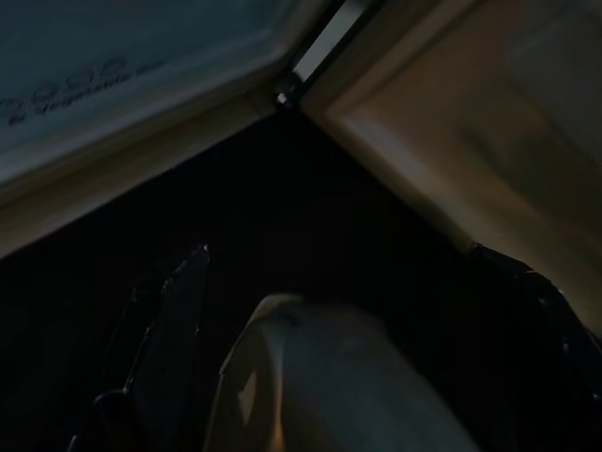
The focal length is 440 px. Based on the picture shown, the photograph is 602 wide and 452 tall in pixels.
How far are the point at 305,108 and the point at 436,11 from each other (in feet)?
0.624

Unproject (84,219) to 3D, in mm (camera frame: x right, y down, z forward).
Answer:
(-200, -6, 412)

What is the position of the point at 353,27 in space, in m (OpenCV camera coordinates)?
(0.047, -0.179, 0.391)

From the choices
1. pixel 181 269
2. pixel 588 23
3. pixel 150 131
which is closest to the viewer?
pixel 181 269

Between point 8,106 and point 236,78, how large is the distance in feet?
0.669

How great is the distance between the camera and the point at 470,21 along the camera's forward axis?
1.081 feet

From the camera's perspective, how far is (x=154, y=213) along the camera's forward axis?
1.433 ft

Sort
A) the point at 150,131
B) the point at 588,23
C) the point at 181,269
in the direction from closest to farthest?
the point at 181,269, the point at 588,23, the point at 150,131

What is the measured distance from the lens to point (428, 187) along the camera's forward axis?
508 mm

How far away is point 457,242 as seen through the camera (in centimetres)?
55.9

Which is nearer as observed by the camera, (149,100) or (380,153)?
(149,100)

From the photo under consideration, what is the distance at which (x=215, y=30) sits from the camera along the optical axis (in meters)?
0.373

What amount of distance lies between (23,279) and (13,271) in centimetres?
1.1

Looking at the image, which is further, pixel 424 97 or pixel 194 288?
pixel 424 97

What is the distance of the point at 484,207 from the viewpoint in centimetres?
50.2

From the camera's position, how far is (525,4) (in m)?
0.298

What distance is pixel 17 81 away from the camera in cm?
26.6

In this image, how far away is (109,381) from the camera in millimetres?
68

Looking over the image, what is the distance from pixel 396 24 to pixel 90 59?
0.236 meters

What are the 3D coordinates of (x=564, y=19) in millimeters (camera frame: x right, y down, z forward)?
(180, -140, 290)

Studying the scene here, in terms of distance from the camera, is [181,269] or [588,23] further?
[588,23]

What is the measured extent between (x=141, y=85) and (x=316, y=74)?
0.615 ft

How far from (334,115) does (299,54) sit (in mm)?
76
